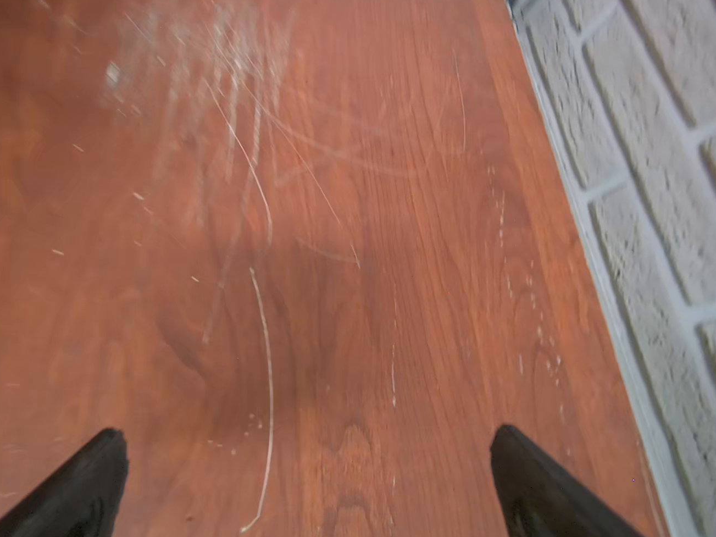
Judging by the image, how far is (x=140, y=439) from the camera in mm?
161

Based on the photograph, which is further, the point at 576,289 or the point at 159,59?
the point at 576,289

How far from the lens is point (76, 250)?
17.0cm

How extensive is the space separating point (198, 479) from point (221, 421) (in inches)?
0.92

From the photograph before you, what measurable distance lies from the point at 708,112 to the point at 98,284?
16.24 inches

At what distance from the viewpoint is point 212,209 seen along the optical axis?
20.3cm

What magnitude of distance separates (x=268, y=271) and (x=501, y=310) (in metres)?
0.159

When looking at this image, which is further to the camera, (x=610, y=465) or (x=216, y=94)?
(x=610, y=465)

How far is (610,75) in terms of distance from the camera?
1.144 ft

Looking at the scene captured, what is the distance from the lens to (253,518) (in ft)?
0.565

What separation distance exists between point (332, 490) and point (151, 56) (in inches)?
10.23

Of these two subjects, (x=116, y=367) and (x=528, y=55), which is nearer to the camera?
(x=116, y=367)

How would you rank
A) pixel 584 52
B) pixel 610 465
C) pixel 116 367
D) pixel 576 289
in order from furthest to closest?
pixel 584 52, pixel 576 289, pixel 610 465, pixel 116 367

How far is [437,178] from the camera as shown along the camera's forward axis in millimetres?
278

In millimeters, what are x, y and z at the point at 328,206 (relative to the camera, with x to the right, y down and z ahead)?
(-20, -37, 234)

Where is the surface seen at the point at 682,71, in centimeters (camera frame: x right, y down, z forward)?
(24.2, -14.0, 30.6)

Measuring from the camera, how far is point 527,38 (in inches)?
16.16

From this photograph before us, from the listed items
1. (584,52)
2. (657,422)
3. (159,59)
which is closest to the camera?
(159,59)

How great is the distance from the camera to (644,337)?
0.338 metres

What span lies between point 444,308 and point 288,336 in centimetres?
10.3

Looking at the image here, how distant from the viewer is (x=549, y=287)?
0.293m

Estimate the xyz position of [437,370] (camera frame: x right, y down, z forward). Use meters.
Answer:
(0.045, 0.055, 0.232)

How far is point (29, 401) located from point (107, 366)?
1.26 inches
